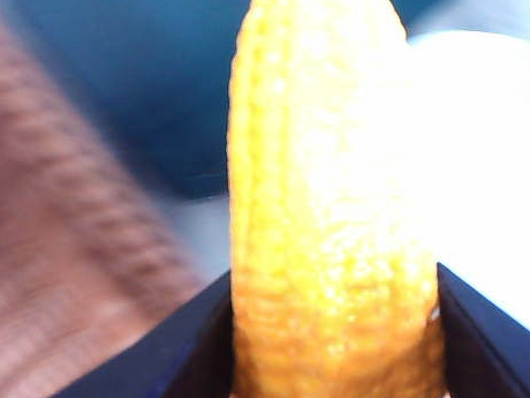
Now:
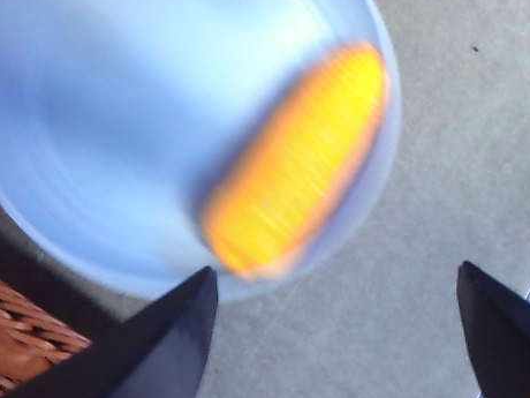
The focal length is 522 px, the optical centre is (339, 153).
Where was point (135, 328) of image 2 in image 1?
on the gripper
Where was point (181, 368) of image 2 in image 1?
on the gripper
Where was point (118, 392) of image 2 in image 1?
on the gripper
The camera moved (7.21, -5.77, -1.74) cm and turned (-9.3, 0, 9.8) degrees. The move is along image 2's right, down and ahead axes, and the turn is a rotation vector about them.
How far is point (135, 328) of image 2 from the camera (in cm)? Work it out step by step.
Same point in image 1: it moves with the camera, so can't triangulate
Depth by eye ≈ 9.2 cm
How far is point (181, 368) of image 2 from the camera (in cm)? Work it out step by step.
Same point in image 1: it moves with the camera, so can't triangulate
Depth by eye ≈ 9.9 cm
